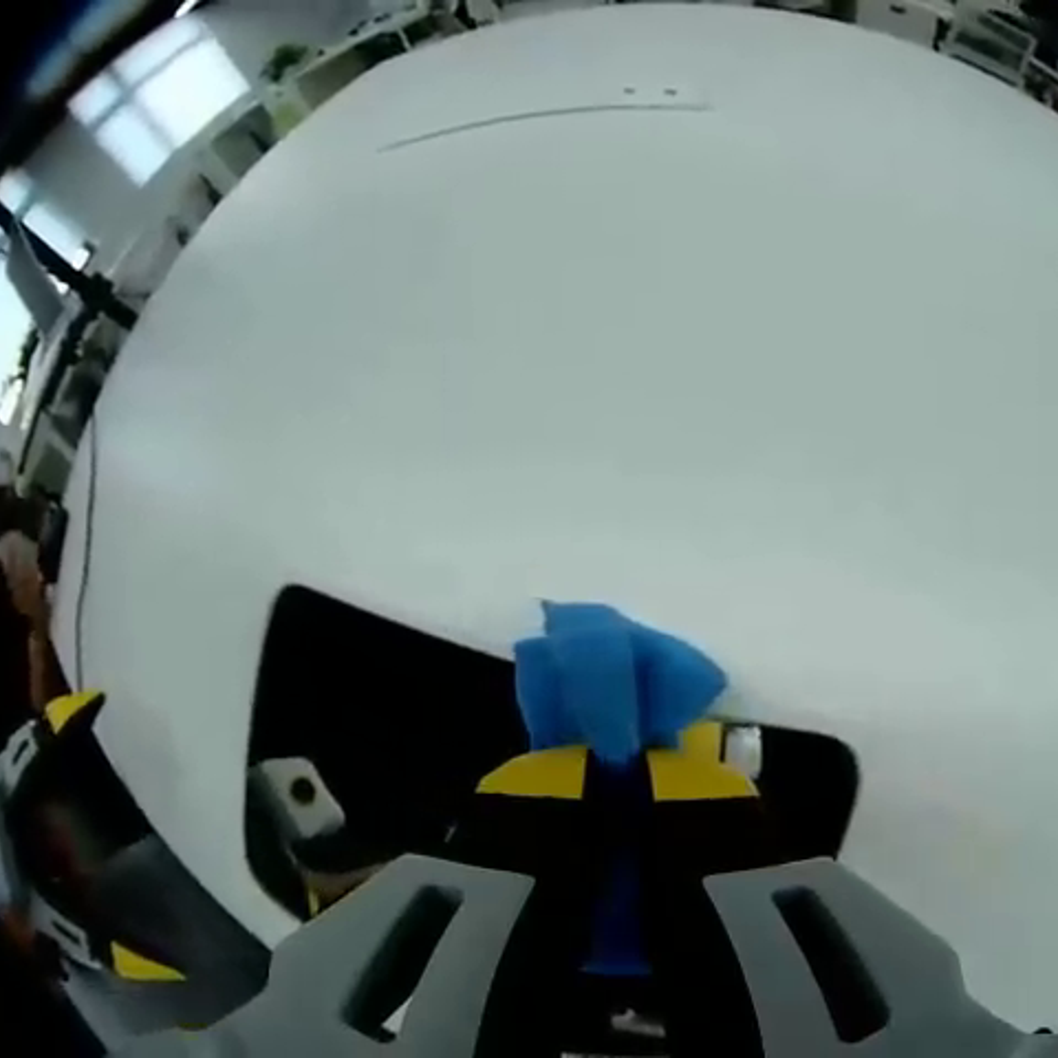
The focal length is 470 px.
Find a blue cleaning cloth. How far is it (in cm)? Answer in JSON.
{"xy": [605, 682], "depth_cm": 11.2}
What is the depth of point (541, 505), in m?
0.164
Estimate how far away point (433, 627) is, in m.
0.158
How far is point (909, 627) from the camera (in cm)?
13.0
